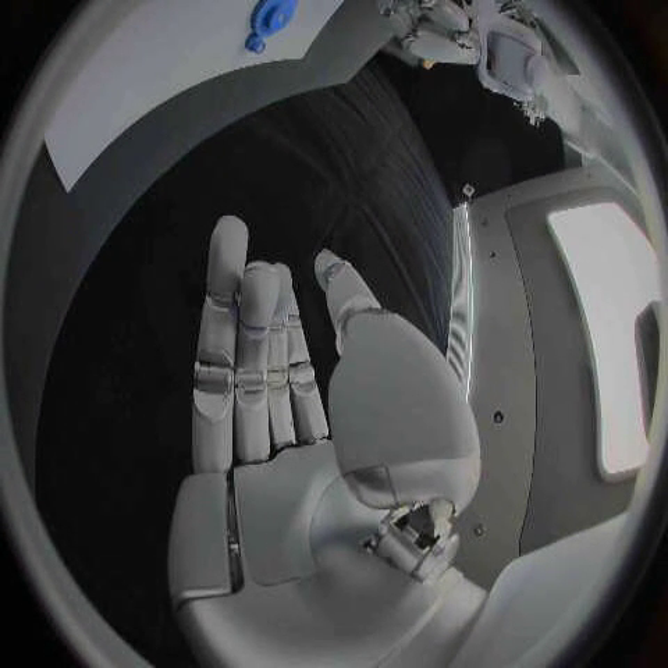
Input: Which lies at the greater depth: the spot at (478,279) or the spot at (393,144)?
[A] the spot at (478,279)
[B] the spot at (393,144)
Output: [A]
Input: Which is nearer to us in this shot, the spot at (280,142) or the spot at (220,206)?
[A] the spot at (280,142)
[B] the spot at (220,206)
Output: [B]
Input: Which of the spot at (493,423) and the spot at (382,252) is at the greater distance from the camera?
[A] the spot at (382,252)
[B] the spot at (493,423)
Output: [B]
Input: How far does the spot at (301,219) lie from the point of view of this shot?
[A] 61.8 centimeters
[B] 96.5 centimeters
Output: [A]
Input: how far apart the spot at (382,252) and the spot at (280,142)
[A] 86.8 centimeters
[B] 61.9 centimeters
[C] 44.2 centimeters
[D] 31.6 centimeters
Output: [B]
